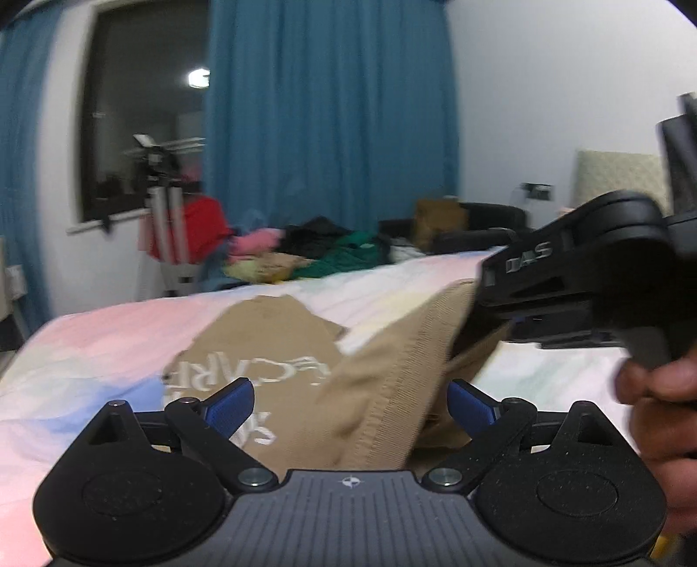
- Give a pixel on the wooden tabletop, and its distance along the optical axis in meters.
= Not in the image
- Where in the image do you see the pastel bedsheet, and how far from the camera (in meters)?
= 109,340, 0.42 m
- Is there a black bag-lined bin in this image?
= No
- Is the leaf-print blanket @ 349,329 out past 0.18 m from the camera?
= Not visible
- Need the farther of point 384,132 and the tan sweatshirt @ 270,345 from the camera.
= point 384,132
